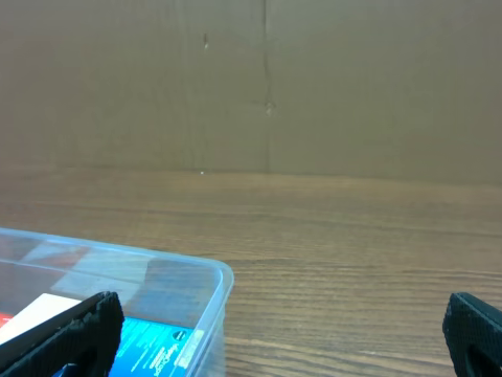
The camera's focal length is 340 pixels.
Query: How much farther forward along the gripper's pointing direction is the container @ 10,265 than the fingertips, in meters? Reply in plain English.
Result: The container @ 10,265 lies ahead of the gripper tips, along the gripper axis, by 0.18 m.
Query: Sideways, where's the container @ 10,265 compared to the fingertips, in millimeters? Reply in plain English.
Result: Lining my fingers up with the container @ 10,265 takes a sideways move of 247 mm to the left.
